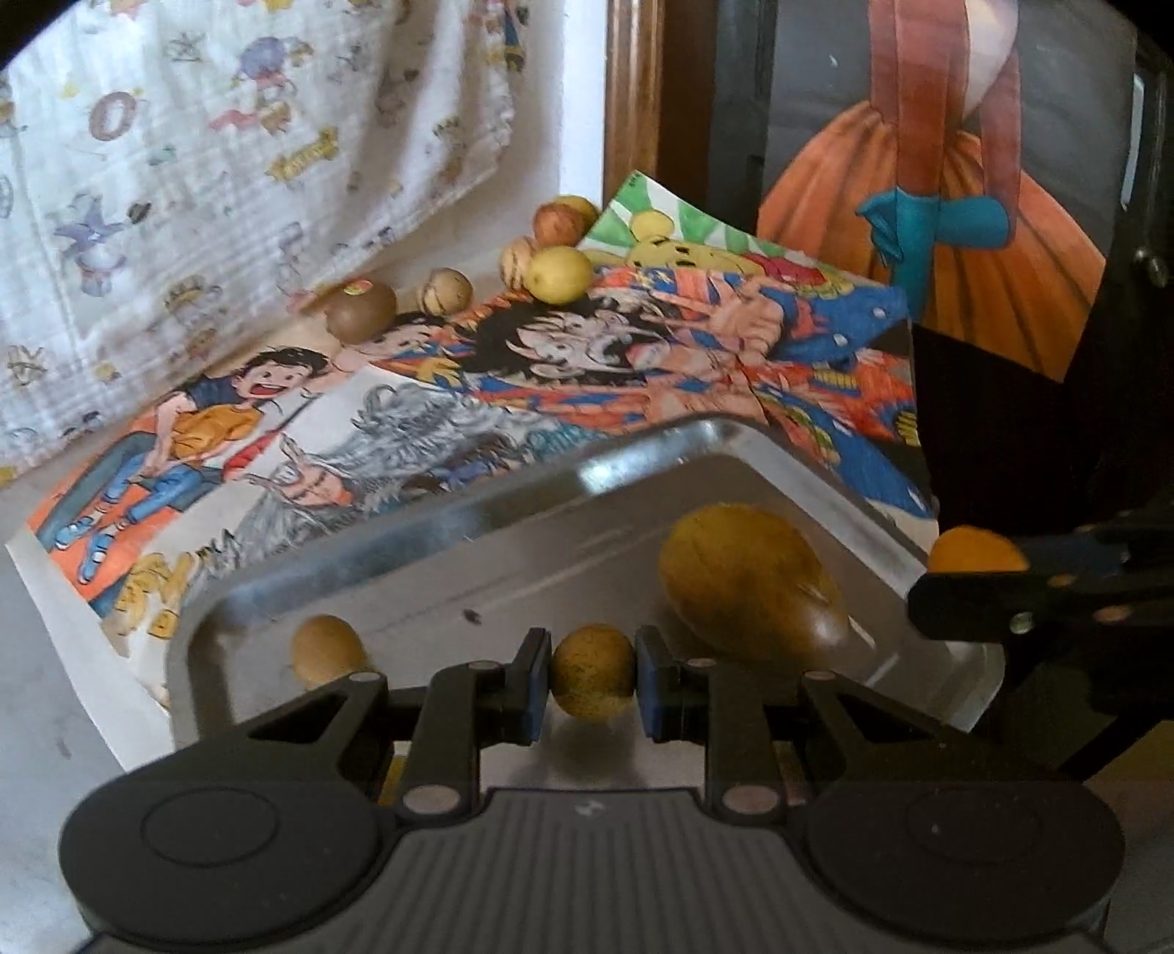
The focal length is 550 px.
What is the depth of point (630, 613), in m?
0.209
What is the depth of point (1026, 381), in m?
0.686
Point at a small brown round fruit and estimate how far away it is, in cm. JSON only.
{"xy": [328, 650], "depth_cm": 16.3}
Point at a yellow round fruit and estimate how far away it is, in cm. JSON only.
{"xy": [593, 667], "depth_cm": 13.9}
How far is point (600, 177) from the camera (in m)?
0.650
